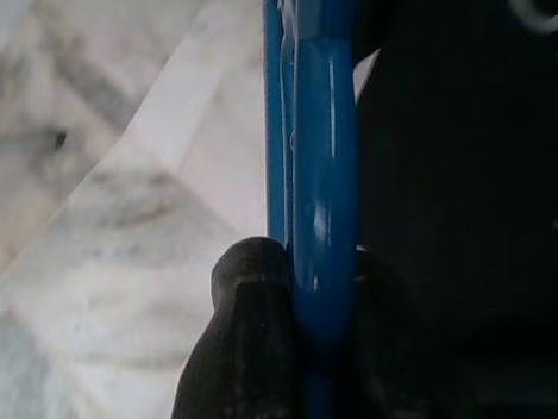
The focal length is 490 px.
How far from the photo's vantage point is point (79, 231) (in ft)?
2.513

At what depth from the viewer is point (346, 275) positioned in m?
0.067

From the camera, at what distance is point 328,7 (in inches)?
2.77

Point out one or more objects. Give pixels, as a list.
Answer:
- blue hanger [320, 156]

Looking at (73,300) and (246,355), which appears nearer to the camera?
(246,355)

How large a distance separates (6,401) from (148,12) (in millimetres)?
714

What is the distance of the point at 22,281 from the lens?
734 mm

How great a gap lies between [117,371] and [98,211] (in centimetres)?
25.7

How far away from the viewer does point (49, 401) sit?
0.664 m

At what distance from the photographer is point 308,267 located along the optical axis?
0.067m

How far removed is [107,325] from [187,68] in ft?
1.548

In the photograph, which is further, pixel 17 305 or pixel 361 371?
pixel 17 305

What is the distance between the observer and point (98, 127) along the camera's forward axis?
835 millimetres

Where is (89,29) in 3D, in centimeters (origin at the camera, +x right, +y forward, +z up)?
(-36.0, 91.0, 34.3)

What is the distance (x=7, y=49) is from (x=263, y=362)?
1.024 metres

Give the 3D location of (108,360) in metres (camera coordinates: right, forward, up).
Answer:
(-0.246, 0.689, -0.218)

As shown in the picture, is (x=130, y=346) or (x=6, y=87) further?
(x=6, y=87)

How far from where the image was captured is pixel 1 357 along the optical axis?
0.686m
